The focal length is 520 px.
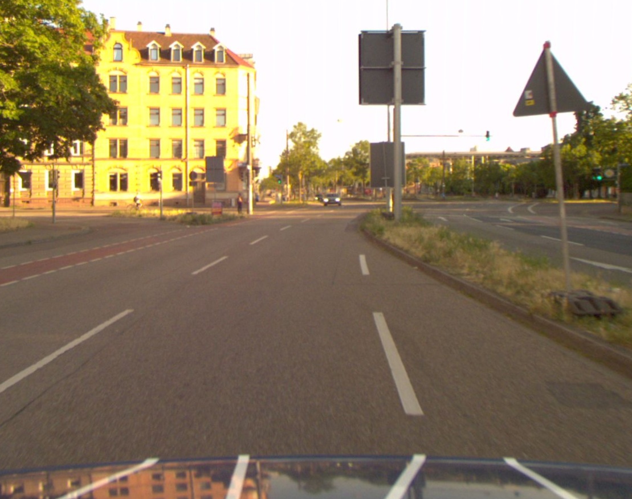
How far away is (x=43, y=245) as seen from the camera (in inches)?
695

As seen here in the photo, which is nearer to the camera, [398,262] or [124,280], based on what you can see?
[124,280]

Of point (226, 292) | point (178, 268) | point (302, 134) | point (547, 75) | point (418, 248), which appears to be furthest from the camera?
point (302, 134)

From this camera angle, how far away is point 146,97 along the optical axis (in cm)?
5143

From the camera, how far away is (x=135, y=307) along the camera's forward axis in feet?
24.7

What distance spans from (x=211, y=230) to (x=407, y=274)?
14.3 meters

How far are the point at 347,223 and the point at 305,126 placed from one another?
153 feet

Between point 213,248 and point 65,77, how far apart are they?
382 inches

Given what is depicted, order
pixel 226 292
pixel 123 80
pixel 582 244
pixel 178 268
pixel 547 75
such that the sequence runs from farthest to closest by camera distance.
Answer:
1. pixel 123 80
2. pixel 582 244
3. pixel 178 268
4. pixel 226 292
5. pixel 547 75

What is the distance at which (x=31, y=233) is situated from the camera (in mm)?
20350

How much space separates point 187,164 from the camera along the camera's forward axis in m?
53.5

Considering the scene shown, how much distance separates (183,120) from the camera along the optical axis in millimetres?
52921

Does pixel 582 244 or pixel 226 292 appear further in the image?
pixel 582 244

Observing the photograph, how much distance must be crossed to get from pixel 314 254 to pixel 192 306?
6291mm

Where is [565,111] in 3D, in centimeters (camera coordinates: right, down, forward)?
(261, -153, 595)

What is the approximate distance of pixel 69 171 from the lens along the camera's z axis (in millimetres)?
50037

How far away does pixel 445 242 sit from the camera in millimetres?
12954

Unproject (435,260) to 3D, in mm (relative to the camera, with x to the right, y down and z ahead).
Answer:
(2268, 169, 11040)

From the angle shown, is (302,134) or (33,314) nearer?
(33,314)

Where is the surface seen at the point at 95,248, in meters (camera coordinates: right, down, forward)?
(-7.28, -0.02, 16.03)

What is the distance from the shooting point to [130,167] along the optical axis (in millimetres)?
51719

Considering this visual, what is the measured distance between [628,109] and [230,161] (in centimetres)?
3439

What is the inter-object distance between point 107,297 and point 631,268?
10.5 m
